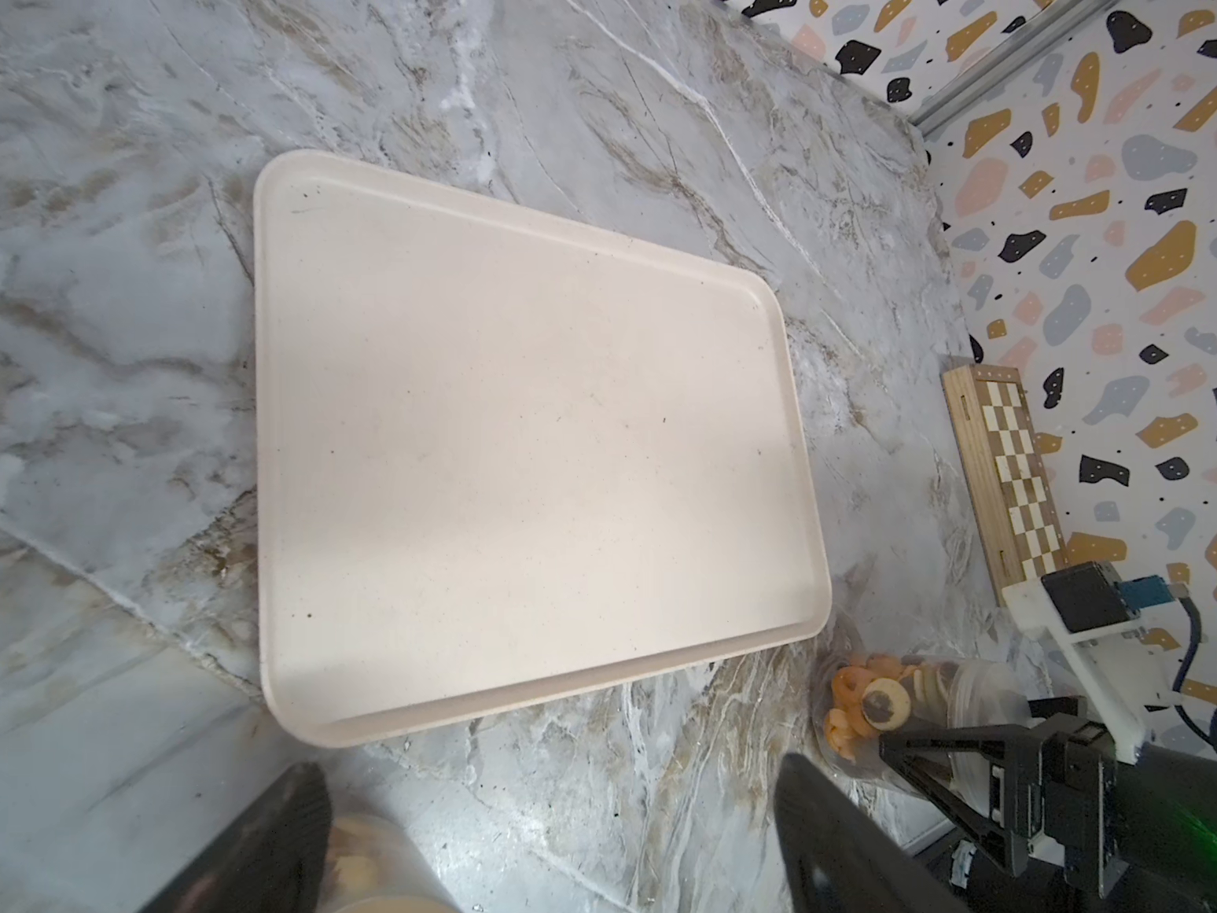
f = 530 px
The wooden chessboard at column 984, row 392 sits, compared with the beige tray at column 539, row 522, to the right in the photo.
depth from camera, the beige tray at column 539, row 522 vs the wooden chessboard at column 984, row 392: closer
